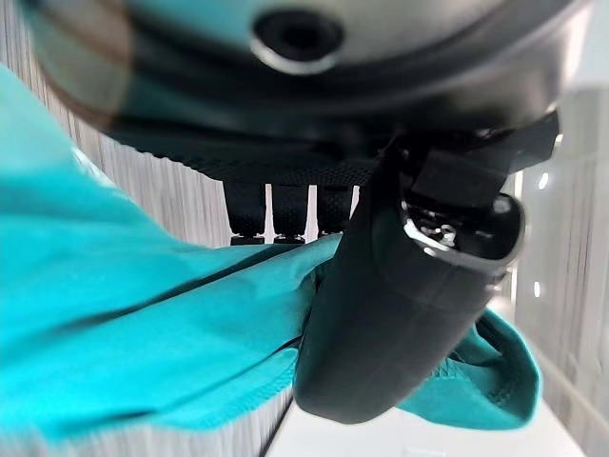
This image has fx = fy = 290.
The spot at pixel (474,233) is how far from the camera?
About 6.3 centimetres.
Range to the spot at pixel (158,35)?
About 4.5 centimetres.
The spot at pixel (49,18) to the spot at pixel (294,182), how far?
About 6.0 centimetres.
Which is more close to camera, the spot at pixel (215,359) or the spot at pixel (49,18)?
The spot at pixel (49,18).
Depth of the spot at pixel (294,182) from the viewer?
About 8.9 centimetres.
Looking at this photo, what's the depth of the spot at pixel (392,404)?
About 8.3 centimetres.
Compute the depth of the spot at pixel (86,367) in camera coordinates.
About 9.4 centimetres.
